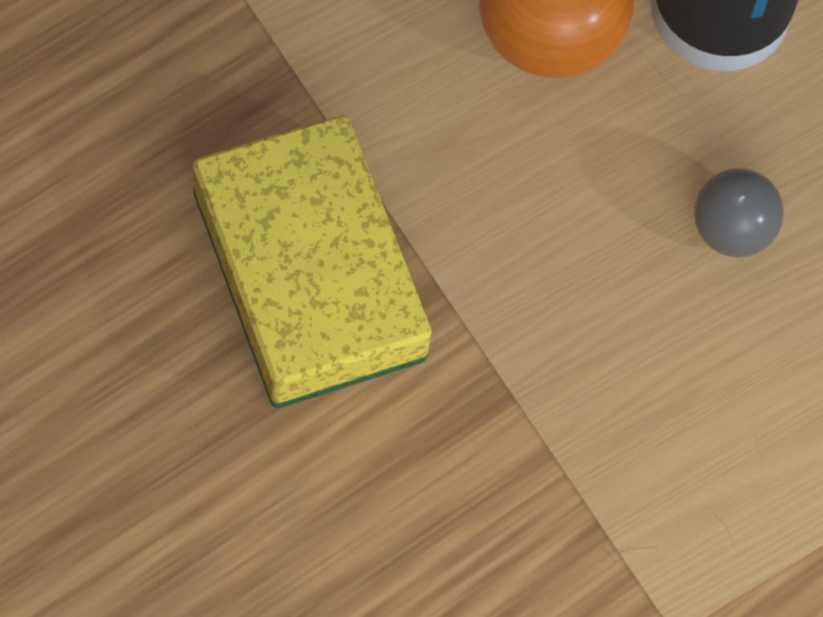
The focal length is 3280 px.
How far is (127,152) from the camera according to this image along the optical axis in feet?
4.69

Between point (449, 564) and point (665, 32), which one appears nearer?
point (449, 564)

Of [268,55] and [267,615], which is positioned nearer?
[267,615]

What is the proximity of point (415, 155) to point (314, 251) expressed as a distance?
0.08 m

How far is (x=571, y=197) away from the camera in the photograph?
56.44 inches

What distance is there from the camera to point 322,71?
1.45 meters

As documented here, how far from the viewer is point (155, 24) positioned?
1.45 metres

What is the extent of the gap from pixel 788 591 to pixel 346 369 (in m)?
0.21

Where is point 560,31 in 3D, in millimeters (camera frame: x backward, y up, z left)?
(-1404, 119, -64)

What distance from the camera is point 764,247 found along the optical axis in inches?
55.48

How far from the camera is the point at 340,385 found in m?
1.39

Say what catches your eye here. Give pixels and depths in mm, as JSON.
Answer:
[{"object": "sponge", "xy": [310, 261], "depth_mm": 1381}]

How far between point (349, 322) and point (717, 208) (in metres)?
0.17

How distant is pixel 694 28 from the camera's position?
143.2 cm

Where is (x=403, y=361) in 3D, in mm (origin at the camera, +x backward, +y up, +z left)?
(-1390, -23, 3)

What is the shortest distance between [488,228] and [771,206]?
123 millimetres

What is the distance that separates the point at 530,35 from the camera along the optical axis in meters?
1.41
